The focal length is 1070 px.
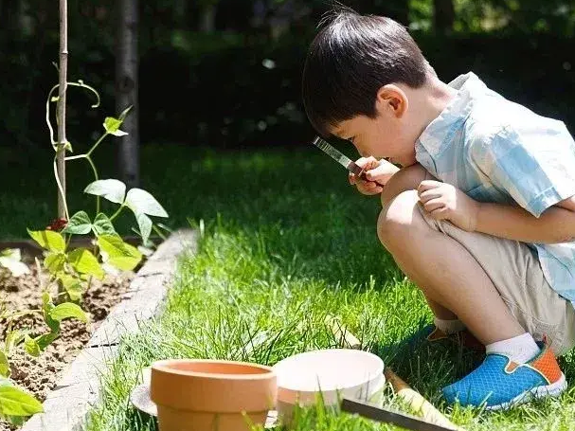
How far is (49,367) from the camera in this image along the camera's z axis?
227 cm

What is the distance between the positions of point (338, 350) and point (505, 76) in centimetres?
490

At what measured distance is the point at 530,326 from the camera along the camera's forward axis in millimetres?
2142

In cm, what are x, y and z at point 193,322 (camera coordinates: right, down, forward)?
(-21, 23, 234)

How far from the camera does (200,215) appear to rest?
379cm

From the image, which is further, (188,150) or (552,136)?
(188,150)

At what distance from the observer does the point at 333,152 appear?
2.39 meters

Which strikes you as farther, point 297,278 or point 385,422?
point 297,278

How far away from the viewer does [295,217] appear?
378cm

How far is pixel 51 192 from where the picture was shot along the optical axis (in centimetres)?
452

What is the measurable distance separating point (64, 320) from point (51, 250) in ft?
0.93

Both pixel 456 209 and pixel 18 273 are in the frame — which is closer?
pixel 456 209

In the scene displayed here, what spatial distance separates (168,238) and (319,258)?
582mm

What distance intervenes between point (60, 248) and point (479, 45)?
476cm

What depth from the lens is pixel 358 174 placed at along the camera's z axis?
241 centimetres

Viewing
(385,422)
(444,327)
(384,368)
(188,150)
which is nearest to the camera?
(385,422)

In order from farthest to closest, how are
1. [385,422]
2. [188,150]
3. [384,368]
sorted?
[188,150] → [384,368] → [385,422]

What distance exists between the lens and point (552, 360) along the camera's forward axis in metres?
2.07

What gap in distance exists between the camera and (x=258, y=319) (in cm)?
237

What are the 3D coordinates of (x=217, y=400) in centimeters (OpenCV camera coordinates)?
(-11, 28, 161)

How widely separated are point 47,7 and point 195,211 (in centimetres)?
193

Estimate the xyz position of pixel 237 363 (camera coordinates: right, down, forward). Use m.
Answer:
(-0.08, 0.24, 1.73)

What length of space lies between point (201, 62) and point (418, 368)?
15.0 ft
